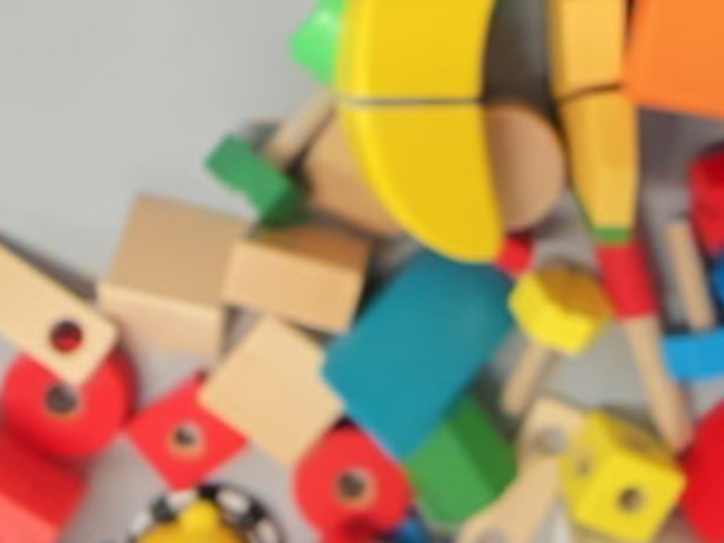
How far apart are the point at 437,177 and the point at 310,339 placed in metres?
0.10

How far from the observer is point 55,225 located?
47.1 centimetres

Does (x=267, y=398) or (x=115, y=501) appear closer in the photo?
(x=267, y=398)

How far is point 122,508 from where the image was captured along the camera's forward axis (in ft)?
1.65

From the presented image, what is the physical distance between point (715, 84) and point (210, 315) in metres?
0.20

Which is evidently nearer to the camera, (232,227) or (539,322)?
(539,322)

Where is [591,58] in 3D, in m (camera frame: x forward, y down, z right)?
(0.381, -0.069, 0.074)

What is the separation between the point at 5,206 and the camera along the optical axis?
470 millimetres

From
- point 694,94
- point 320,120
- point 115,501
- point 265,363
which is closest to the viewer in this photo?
point 694,94

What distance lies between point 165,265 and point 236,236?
0.03 meters

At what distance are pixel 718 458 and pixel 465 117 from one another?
17.4 cm

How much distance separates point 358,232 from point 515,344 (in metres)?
0.08

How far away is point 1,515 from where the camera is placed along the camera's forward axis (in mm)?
445

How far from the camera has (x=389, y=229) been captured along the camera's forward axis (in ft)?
1.45

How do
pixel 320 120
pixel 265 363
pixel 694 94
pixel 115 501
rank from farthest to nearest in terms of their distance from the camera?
1. pixel 115 501
2. pixel 265 363
3. pixel 320 120
4. pixel 694 94

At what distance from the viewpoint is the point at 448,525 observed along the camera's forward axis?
1.497 ft

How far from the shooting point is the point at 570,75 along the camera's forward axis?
1.258ft

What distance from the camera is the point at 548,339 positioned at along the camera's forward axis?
430 mm

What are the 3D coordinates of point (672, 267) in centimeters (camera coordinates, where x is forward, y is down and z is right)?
(45.0, -0.1, 11.8)

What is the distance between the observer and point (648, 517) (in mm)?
446

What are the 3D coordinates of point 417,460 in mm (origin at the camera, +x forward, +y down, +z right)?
(449, 69, 21)

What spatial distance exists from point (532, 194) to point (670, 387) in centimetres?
10.2
